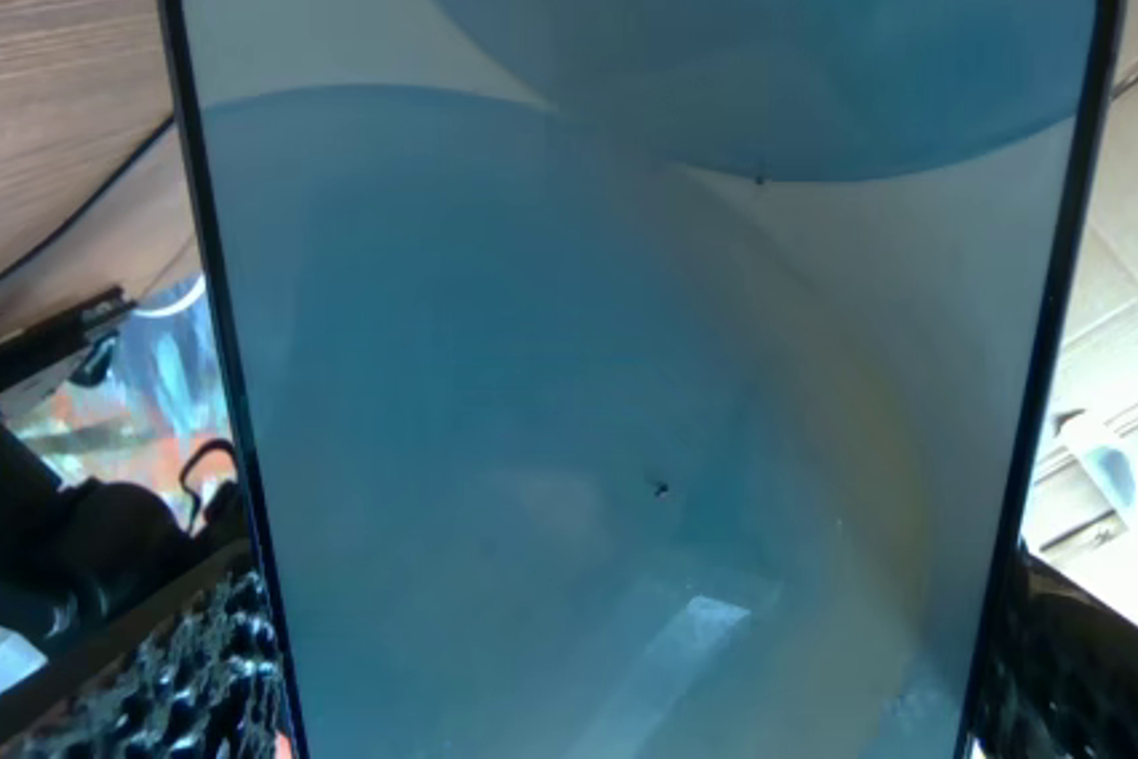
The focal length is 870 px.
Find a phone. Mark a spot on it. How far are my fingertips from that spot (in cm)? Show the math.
Where the fingertips would meet: at (637, 586), depth: about 9.5 cm
Phone: at (639, 134), depth: about 6.7 cm
Ahead = object depth - fingertip depth = 6.7 - 9.5 = -2.8 cm
Right of the fingertips: about 0.0 cm
Down from the fingertips: about -4.5 cm
Total distance = sqrt(ahead^2 + right^2 + down^2) = sqrt((-2.8)^2 + 0.0^2 + (-4.5)^2) = 5.3 cm
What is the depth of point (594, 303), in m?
0.072
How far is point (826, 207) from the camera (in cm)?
6.9
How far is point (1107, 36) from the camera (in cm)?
6.4
